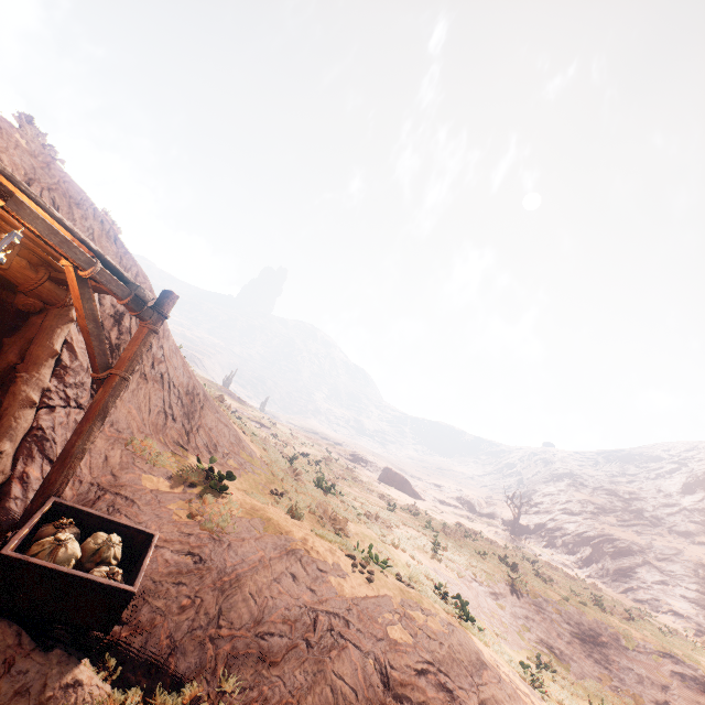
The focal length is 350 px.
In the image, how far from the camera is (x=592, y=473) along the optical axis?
68.6 m

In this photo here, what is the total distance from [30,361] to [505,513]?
63.2 meters

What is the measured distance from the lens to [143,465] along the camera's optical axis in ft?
24.1

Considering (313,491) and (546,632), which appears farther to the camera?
(546,632)

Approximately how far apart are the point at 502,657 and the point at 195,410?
32.7 ft

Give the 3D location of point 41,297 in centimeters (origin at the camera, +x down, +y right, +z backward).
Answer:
(-98, -561, -636)

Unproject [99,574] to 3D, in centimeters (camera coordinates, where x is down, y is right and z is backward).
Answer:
(275, -313, -436)

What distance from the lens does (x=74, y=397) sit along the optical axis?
665cm

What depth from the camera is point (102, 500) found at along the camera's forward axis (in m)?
6.19

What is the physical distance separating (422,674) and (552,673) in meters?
11.2

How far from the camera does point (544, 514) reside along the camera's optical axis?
5419cm

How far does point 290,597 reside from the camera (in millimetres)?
5566

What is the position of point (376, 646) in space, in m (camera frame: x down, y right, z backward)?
(4.49, 0.36, -5.39)

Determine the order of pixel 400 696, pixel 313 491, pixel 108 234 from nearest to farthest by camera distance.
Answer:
pixel 400 696 < pixel 108 234 < pixel 313 491

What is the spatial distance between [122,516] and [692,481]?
83.7 m

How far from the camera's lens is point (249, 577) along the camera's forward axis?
568 cm

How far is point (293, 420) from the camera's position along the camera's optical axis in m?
76.6

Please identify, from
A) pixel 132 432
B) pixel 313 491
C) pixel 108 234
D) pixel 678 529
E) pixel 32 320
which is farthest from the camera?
pixel 678 529

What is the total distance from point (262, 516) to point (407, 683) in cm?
378

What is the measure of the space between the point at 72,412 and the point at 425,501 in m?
48.8

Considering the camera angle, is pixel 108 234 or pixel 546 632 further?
pixel 546 632

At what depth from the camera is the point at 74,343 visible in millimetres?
6871
